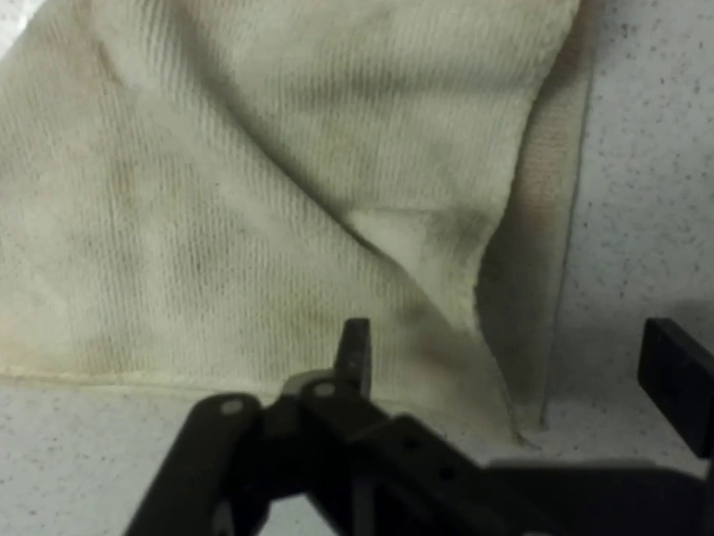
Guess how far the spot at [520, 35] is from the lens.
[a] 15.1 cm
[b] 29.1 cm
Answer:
a
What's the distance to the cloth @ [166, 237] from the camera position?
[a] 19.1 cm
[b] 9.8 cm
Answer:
a
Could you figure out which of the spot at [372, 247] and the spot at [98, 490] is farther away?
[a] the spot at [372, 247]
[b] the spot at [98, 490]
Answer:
b
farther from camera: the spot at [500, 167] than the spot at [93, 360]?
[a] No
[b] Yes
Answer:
a
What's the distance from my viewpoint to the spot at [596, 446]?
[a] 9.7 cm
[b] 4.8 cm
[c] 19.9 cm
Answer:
c
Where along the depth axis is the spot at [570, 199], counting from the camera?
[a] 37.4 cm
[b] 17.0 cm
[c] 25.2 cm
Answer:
b
